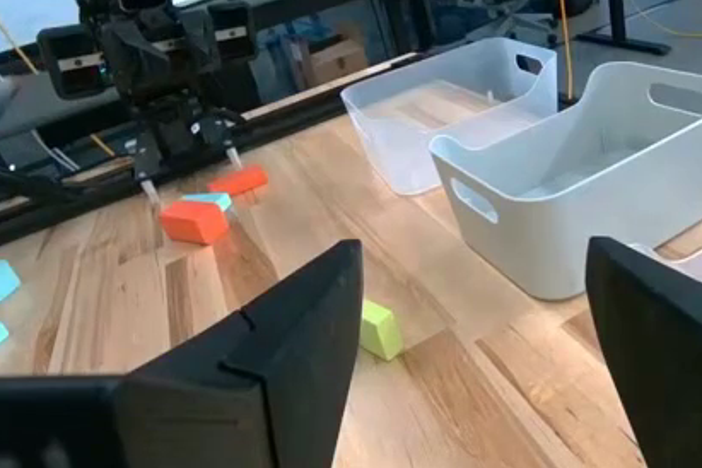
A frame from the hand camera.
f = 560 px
the yellow-green block left or right of hand:
Left.
Image up/down needed from the gripper's centerline for the yellow-green block:
Down.
fingertips to the yellow-green block along approach axis:
7 in.
